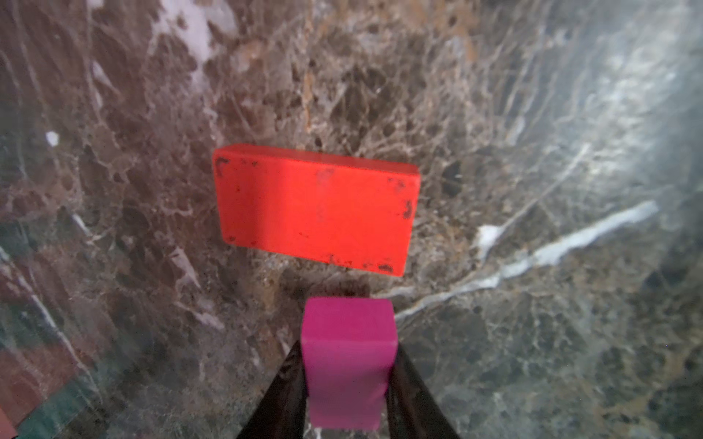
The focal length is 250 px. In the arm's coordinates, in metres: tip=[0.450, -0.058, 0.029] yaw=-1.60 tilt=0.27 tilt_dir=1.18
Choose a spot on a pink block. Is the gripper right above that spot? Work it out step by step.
Pink block: pixel (350, 333)
Where the gripper would land: (345, 352)
Offset right in the image ~ 0.004 m
Offset up in the image ~ 0.022 m
Image right, in the arm's axes = (cos(yaw), sin(yaw)) = (cos(-1.60), sin(-1.60)) = (-0.029, -1.000)
Image up, in the arm's axes = (-sin(yaw), cos(yaw)) = (1.000, -0.029)
Move = offset right * image right + offset up * image up = 0.004 * (-0.029, -1.000) + 0.022 * (1.000, -0.029) = (0.022, -0.005) m
Goal = tip + move = (0.450, -0.058) + (0.022, -0.005) = (0.472, -0.063) m
Length of the move = sqrt(0.022**2 + (-0.005)**2) = 0.023 m
Lined up (within 0.02 m)? 0.023 >= 0.02, so no
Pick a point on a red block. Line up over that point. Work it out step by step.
Red block: pixel (323, 207)
Where the gripper would land: (345, 352)
Offset right in the image ~ -0.006 m
Offset up in the image ~ 0.057 m
Image right, in the arm's axes = (cos(yaw), sin(yaw)) = (cos(-1.60), sin(-1.60)) = (-0.029, -1.000)
Image up, in the arm's axes = (-sin(yaw), cos(yaw)) = (1.000, -0.029)
Move = offset right * image right + offset up * image up = -0.006 * (-0.029, -1.000) + 0.057 * (1.000, -0.029) = (0.057, 0.004) m
Goal = tip + move = (0.450, -0.058) + (0.057, 0.004) = (0.507, -0.054) m
Length of the move = sqrt(0.057**2 + 0.004**2) = 0.057 m
Lined up to begin with (within 0.02 m)? 0.057 >= 0.02, so no
